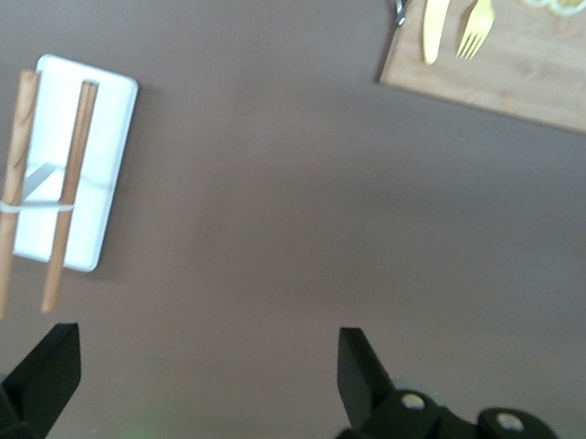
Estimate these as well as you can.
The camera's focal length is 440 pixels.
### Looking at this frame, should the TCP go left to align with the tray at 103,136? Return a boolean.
true

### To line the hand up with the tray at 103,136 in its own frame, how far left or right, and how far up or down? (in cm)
left: 14.0 / up: 8.9

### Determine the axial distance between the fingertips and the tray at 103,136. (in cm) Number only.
33.3

